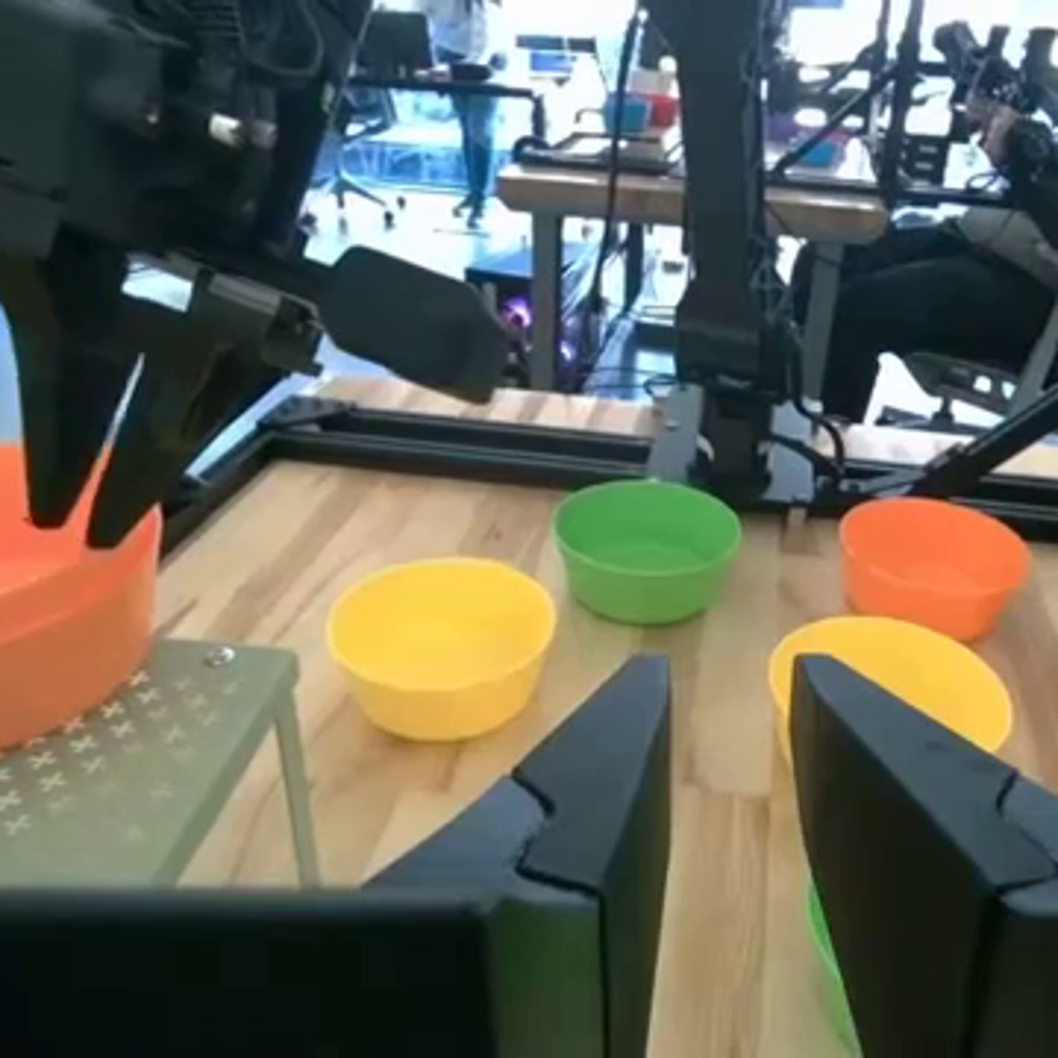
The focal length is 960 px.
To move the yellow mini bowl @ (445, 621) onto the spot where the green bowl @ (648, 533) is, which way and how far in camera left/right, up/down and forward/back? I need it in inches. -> 4.6 inches to the right / 2.0 inches up / 4.1 inches forward
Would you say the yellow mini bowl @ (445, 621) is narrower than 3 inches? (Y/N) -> N
